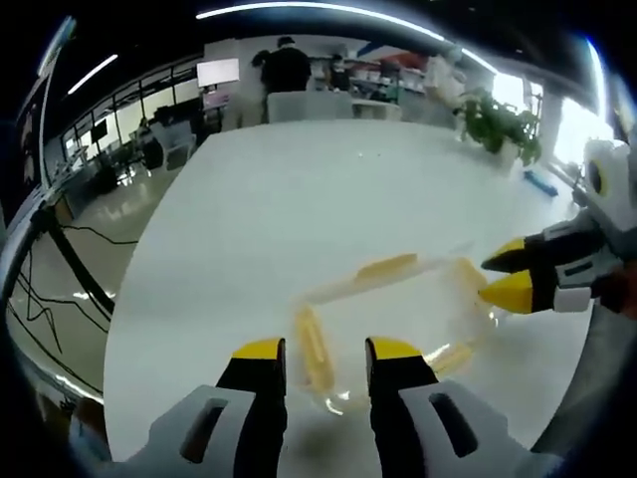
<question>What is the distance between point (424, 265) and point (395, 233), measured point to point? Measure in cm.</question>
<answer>about 6.3 centimetres</answer>
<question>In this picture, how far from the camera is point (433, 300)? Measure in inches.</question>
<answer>about 7.3 inches</answer>
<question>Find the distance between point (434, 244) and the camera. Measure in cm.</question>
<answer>about 25.0 centimetres</answer>
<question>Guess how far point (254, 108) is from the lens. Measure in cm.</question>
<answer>about 248.7 centimetres</answer>
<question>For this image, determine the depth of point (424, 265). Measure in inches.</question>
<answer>about 8.8 inches</answer>
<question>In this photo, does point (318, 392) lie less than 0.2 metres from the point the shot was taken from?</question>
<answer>yep</answer>
